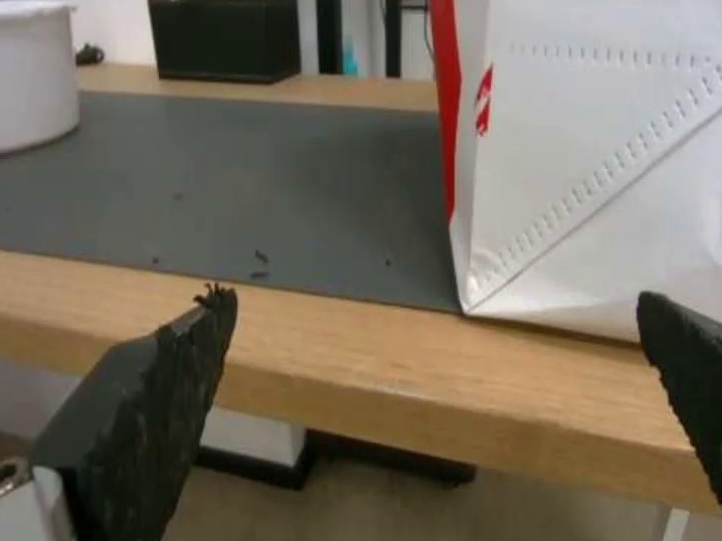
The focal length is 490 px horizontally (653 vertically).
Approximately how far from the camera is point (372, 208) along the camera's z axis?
39.0cm

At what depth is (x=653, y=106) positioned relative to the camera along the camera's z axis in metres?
0.203

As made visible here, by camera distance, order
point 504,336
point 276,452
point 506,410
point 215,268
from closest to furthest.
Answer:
point 506,410, point 504,336, point 215,268, point 276,452

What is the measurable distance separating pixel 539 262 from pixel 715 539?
1.291 m

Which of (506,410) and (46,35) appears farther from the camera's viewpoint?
(46,35)

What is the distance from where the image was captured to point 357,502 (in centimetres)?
127.9

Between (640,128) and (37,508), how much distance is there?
227 mm

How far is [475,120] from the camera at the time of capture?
0.241 m

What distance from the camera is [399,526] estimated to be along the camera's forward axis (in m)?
1.214

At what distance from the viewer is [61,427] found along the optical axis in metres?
0.084

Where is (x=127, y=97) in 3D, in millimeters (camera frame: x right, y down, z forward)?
(-328, -183, 731)

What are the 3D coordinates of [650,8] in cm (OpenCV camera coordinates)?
(12.0, -8.1, 19.6)

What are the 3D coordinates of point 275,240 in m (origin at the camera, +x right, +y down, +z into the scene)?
(-0.059, -0.015, 0.349)

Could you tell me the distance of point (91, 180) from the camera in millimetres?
455

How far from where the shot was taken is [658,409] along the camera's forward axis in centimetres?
21.2

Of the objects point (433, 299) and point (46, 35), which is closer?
point (433, 299)

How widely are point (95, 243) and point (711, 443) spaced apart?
1.206ft

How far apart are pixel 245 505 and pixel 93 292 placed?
1.087 m

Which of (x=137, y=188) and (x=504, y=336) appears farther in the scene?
(x=137, y=188)

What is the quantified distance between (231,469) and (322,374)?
1.210 metres

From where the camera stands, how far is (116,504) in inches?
3.23

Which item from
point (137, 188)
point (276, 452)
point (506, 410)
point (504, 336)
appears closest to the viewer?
point (506, 410)

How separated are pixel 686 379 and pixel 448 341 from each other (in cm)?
15.5
